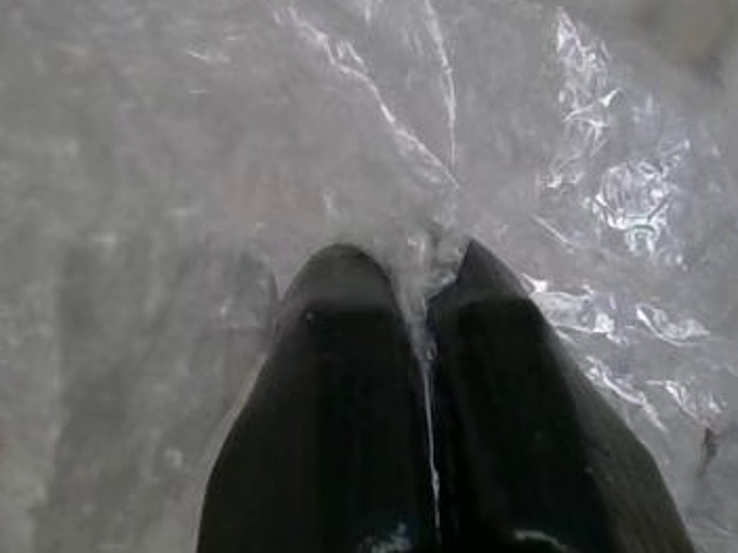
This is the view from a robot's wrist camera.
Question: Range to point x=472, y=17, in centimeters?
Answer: 11.9

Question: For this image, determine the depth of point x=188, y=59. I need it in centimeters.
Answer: 11.7

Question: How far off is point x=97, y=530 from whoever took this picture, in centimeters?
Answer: 11.4

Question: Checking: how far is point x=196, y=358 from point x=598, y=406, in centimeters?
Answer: 5.6

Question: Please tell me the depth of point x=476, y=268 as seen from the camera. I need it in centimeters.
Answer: 8.6

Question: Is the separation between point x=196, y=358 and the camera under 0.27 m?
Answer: Yes

